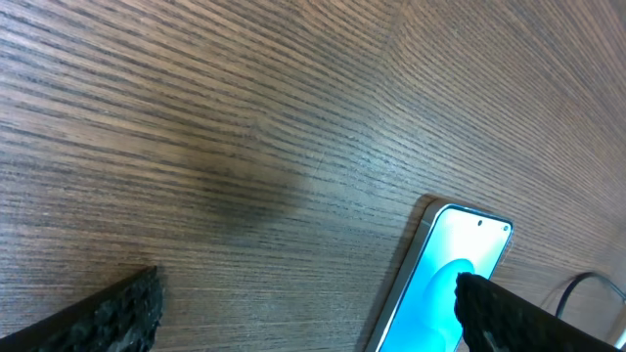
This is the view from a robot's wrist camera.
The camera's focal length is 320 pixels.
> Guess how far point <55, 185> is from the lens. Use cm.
7.8 cm
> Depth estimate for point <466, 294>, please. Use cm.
9.3 cm
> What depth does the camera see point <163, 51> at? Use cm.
8.1 cm
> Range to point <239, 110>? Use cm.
9.5 cm
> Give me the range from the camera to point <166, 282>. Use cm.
9.9 cm
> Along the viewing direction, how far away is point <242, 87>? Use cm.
9.3 cm
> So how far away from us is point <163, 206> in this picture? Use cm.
9.2 cm
